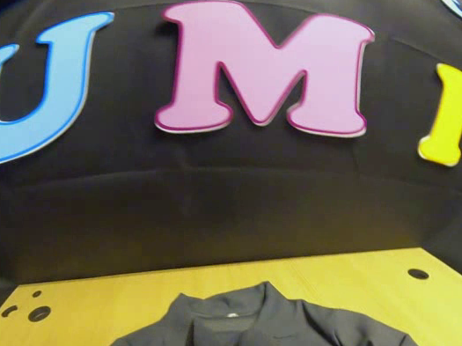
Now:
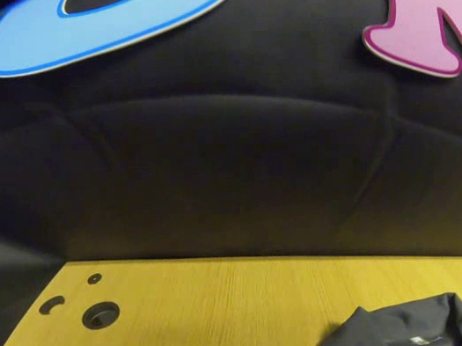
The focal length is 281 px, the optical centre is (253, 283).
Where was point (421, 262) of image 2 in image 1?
[262, 264]
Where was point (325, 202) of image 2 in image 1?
[165, 231]
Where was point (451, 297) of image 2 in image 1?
[265, 284]
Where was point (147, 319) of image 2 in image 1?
[69, 320]
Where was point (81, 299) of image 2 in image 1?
[26, 310]
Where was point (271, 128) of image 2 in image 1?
[118, 192]
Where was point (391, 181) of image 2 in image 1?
[205, 210]
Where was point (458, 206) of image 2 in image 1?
[273, 217]
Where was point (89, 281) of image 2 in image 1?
[33, 296]
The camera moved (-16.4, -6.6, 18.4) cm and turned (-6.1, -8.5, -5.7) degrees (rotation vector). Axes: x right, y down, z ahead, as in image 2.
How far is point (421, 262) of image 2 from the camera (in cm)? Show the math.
Same point in image 1: (262, 264)
Lens distortion: too large to triangulate
Depth by eye ≈ 41.7 cm
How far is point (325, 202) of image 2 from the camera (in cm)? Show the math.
Same point in image 1: (165, 231)
Lens distortion: too large to triangulate
Depth by eye ≈ 32.7 cm
